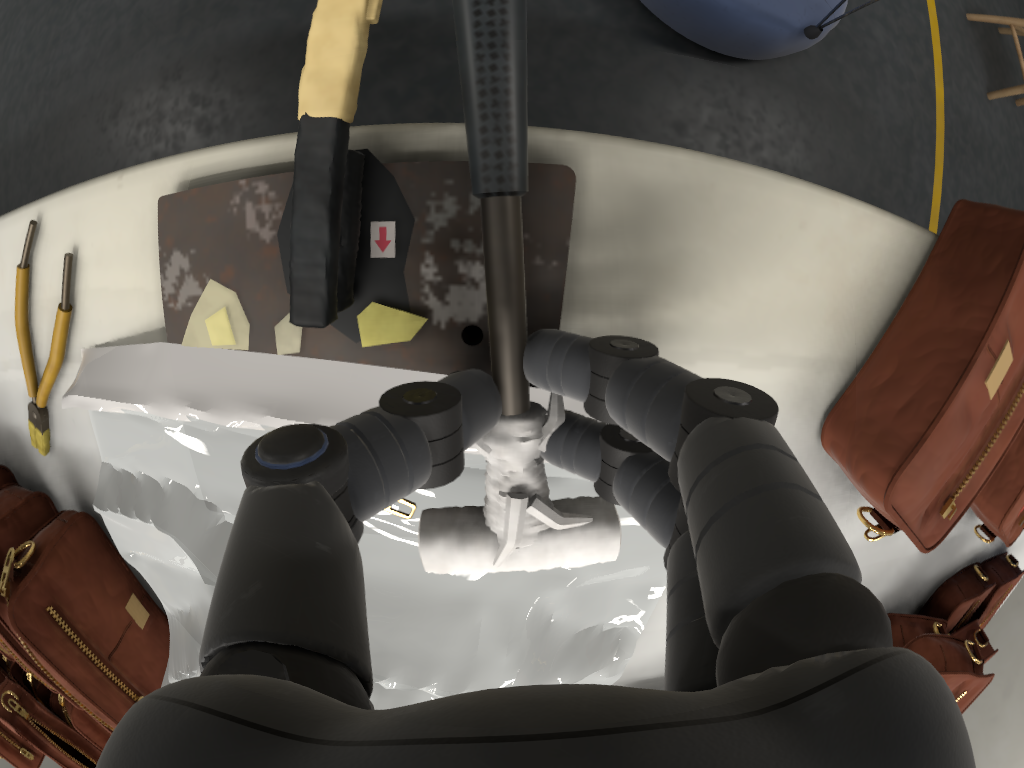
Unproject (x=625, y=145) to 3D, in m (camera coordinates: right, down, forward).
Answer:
(0.043, -0.091, 0.147)

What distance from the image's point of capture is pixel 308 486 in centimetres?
8.1

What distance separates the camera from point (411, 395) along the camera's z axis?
0.124 meters

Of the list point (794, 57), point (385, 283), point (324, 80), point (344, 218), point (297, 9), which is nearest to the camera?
point (324, 80)

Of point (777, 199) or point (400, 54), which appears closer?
point (777, 199)

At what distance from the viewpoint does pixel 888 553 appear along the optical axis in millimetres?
258

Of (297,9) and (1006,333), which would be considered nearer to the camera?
(1006,333)

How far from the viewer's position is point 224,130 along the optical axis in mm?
730

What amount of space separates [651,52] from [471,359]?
93.1cm

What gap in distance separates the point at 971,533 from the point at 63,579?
820mm

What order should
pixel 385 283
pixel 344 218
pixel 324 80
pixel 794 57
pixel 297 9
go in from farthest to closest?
pixel 794 57 → pixel 297 9 → pixel 385 283 → pixel 344 218 → pixel 324 80

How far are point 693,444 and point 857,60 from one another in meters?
1.354

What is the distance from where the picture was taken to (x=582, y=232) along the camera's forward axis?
0.525ft

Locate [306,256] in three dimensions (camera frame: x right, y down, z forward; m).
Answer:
(-0.063, -0.039, 0.121)

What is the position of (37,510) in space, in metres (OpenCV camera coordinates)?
(-0.381, 0.102, 0.191)

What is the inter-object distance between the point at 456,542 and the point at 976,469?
0.963 feet

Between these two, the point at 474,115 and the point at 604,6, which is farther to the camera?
the point at 604,6

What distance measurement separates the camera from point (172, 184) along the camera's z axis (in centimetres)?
14.1

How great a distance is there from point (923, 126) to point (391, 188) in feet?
5.052

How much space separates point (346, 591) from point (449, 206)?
0.411 ft

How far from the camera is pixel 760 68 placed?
0.707 metres

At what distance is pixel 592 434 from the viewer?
0.142m

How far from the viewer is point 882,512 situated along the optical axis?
0.167 meters
